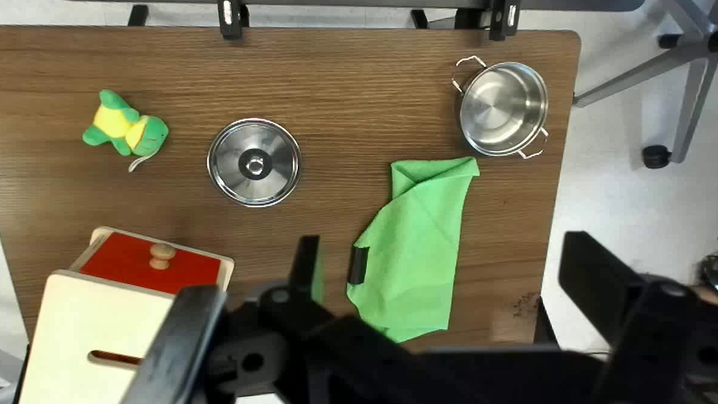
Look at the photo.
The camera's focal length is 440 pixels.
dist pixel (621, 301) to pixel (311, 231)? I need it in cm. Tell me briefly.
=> Around 41.3 cm.
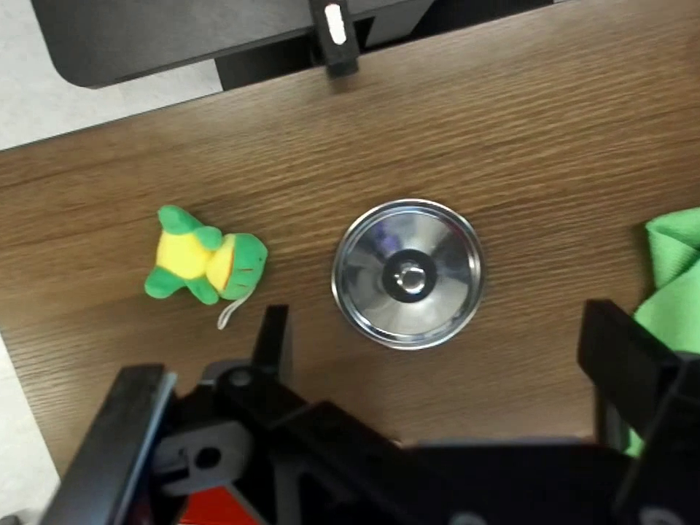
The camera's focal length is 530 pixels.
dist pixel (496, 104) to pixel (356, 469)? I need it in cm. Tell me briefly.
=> Around 28.1 cm.
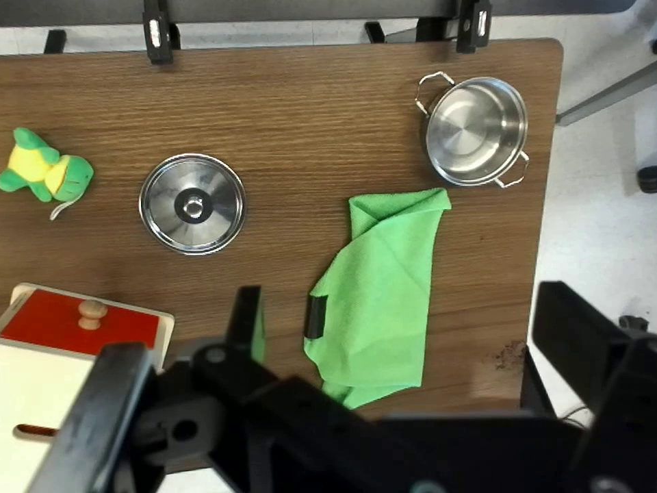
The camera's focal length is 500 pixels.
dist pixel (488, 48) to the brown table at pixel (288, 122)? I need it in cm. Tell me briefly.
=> Around 19.5 cm.
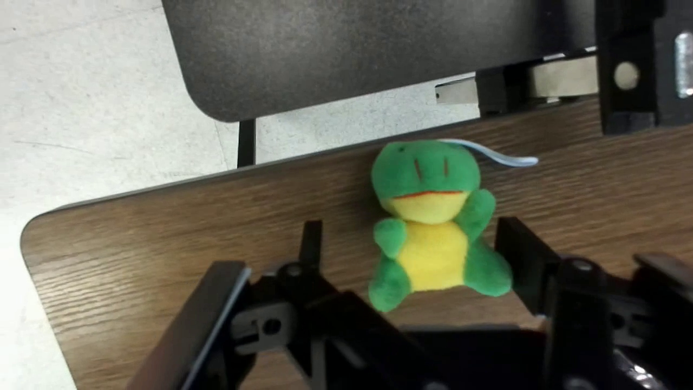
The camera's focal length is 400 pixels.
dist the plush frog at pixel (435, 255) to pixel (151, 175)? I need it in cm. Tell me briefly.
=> Around 85.0 cm.
